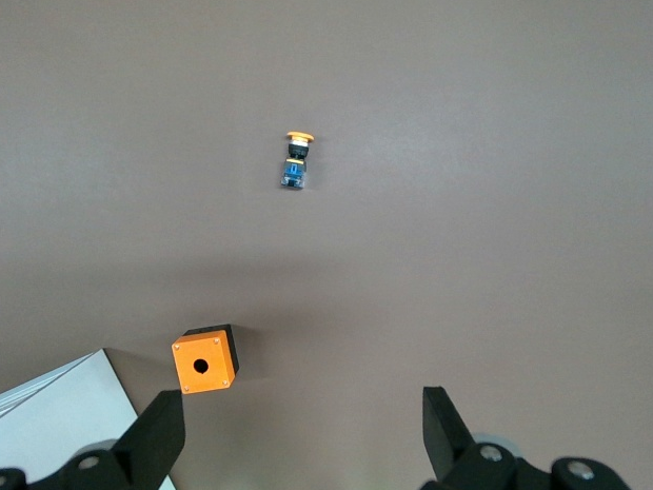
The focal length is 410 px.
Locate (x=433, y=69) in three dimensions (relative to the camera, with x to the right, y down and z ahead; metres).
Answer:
(0.155, -0.255, 0.589)

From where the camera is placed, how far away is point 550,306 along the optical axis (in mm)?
628

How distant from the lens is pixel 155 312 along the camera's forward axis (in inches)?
25.36

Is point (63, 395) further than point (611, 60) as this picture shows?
No

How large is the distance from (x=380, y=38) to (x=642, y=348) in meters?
0.627

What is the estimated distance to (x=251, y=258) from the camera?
63.0 cm

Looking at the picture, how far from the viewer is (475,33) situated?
581 millimetres

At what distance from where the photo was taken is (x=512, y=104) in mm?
592

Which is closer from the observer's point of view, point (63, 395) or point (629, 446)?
point (63, 395)

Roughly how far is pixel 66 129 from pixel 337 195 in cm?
41.9

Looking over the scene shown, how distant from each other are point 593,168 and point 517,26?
0.235 metres

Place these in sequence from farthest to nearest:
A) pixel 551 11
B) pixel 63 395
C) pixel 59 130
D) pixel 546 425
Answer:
pixel 546 425 > pixel 59 130 > pixel 551 11 > pixel 63 395

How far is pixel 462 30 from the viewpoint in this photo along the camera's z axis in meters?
0.581

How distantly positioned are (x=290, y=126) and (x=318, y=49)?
118mm

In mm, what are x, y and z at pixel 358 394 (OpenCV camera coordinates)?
(52, 241, 654)

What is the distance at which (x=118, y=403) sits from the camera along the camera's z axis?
0.628 metres

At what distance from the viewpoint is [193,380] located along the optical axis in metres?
0.591

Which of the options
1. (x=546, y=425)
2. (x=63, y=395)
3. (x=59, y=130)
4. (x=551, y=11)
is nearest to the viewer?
(x=63, y=395)

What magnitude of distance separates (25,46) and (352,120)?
490 millimetres

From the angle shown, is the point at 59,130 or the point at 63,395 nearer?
the point at 63,395

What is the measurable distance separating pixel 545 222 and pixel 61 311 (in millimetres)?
767

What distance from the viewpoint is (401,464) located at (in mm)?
668

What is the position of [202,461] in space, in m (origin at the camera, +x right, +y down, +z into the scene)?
(-0.207, 0.361, 0.676)
